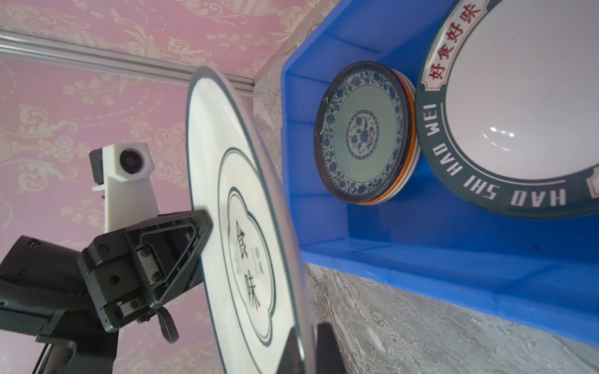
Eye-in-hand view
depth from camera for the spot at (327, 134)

37.5 centimetres.

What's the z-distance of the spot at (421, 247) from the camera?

29.1 centimetres.

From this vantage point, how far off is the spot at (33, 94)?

62.4 centimetres.

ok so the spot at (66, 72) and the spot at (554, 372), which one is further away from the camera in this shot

The spot at (66, 72).

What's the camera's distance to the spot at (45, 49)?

61.7 centimetres.

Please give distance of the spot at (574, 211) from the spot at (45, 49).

90.1 centimetres.

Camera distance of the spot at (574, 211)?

16.2 centimetres.

